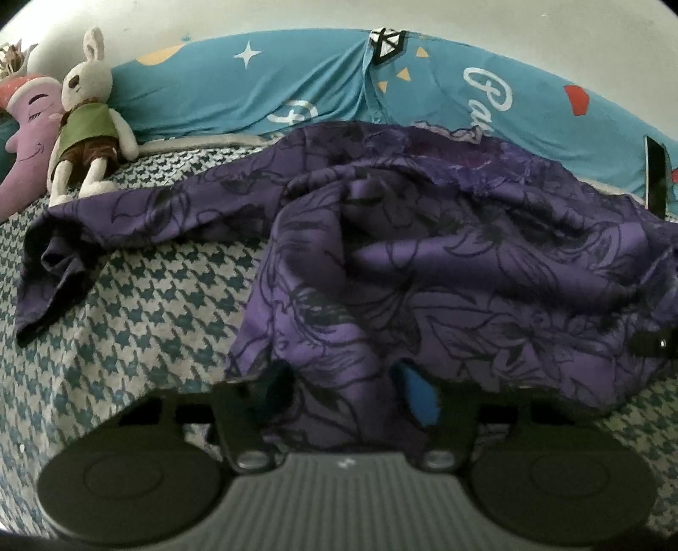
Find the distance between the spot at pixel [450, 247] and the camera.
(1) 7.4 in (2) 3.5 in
(1)
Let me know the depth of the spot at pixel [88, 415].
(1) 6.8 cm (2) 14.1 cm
(2)
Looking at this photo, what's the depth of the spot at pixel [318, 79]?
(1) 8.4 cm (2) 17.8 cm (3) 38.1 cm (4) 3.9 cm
(3)
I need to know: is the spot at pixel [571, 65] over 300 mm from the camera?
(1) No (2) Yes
(2)
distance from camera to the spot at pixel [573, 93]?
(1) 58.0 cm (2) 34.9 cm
(2)
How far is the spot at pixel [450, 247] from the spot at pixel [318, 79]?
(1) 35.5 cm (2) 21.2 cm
(1)
